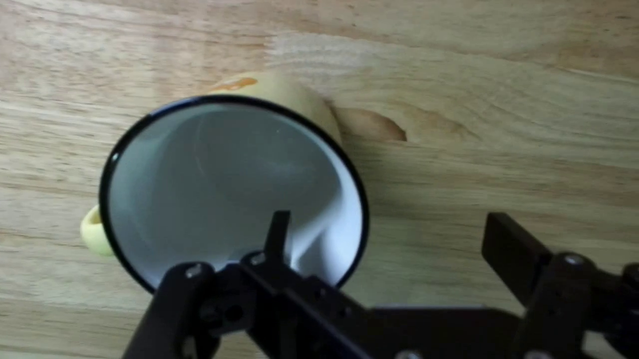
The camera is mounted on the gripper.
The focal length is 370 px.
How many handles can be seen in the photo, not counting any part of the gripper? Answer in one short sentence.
One handle can be seen.
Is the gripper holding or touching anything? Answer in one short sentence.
The gripper is open and not holding anything, though one finger overlaps the opening of the mug in view.
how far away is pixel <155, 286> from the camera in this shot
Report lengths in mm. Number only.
141
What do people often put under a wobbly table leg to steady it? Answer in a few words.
A folded piece of paper or card
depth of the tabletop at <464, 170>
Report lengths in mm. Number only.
220
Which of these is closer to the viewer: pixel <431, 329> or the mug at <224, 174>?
pixel <431, 329>
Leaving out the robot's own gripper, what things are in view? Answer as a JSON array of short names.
["pale yellow mug", "wooden surface"]
